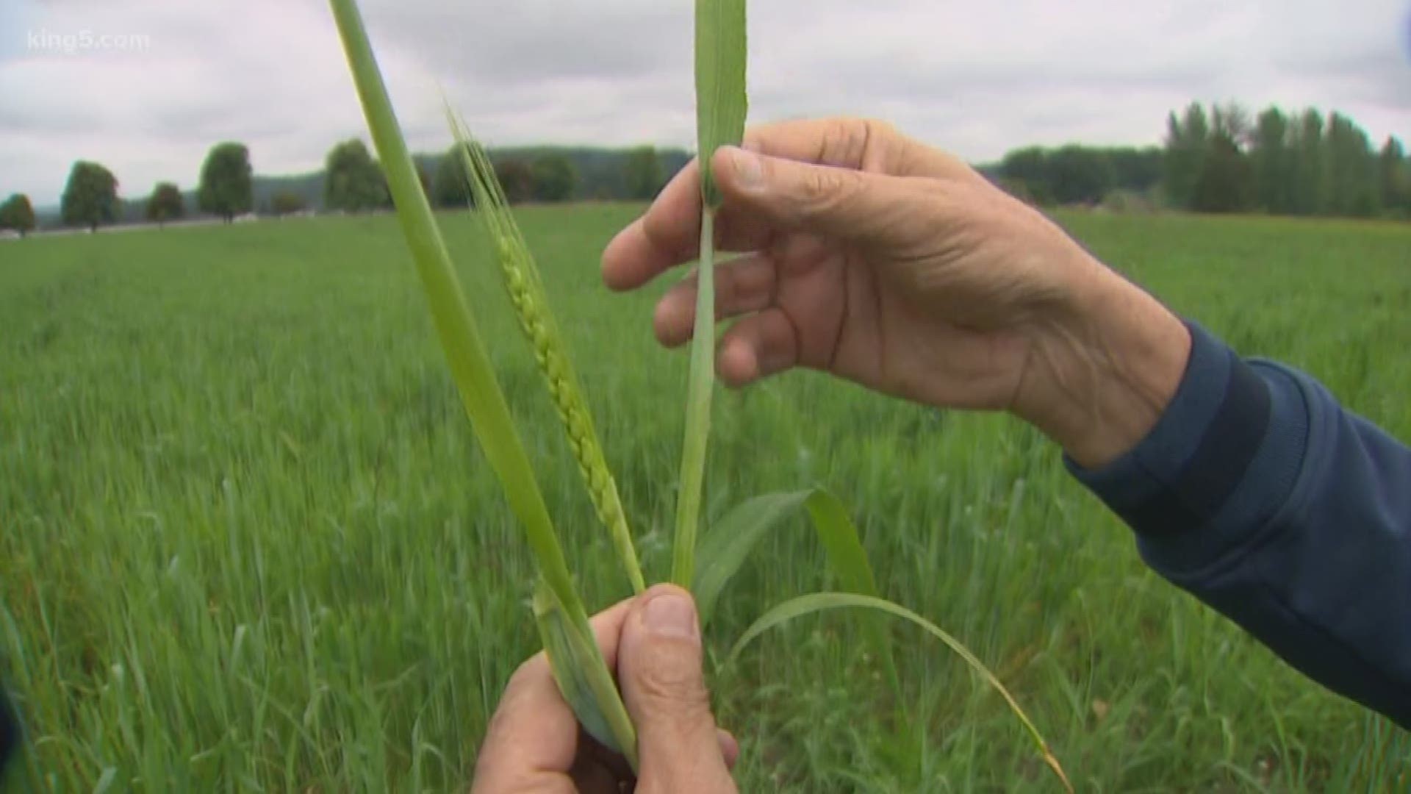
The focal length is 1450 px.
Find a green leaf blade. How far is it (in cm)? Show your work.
Location: (902, 613)
Endpoints: (783, 602), (1071, 786)
Size in the image = √((1071 − 783)² + (786 − 602)²) = 342 px
Real size ≈ 12.0 cm
Distance = focal length × real size / size in the image = 1450 × 12.0 / 342 = 50.9 cm
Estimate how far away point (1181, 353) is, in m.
0.692
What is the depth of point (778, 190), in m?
0.556
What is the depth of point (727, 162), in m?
0.533
